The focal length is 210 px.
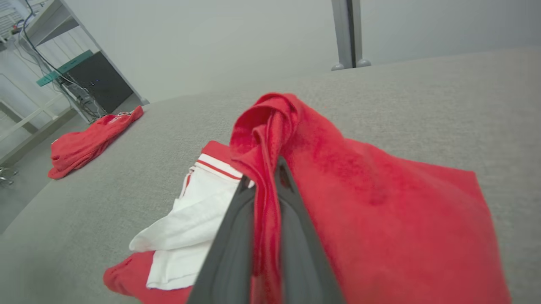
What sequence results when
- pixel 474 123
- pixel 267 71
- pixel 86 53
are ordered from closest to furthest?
pixel 474 123
pixel 267 71
pixel 86 53

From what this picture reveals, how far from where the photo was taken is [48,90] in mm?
2242

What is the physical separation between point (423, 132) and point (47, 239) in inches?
19.72

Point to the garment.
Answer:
(381,210)

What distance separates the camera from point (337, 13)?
514mm

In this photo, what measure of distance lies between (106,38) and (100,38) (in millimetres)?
40

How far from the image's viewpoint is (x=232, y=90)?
43.1 cm

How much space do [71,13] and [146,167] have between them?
954mm

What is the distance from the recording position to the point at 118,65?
926mm

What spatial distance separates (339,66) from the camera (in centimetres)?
60.1

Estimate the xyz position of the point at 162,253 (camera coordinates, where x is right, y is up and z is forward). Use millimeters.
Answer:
(-91, -89, 173)

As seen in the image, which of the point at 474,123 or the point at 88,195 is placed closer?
the point at 474,123

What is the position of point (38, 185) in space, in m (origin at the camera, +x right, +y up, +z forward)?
(-1.668, -0.258, 1.409)

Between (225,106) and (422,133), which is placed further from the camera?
(225,106)

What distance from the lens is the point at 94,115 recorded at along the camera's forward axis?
1839 millimetres

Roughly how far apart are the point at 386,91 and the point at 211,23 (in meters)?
0.60

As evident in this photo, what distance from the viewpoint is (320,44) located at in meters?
0.58

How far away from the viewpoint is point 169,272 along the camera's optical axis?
161 mm

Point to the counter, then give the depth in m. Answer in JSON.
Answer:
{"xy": [422, 93], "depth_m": 0.234}

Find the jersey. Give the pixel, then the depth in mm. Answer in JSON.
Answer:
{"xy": [93, 139], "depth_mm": 420}
